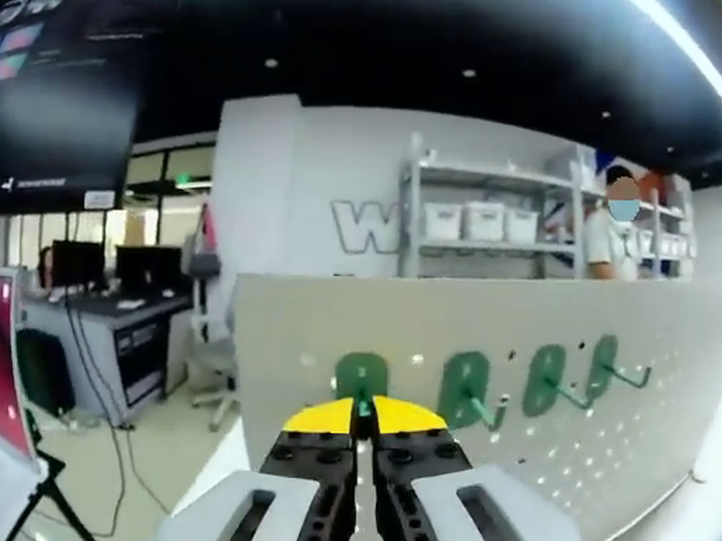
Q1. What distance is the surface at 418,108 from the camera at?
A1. about 252 cm

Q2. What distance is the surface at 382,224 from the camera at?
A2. about 259 cm

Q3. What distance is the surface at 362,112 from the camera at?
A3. about 255 cm

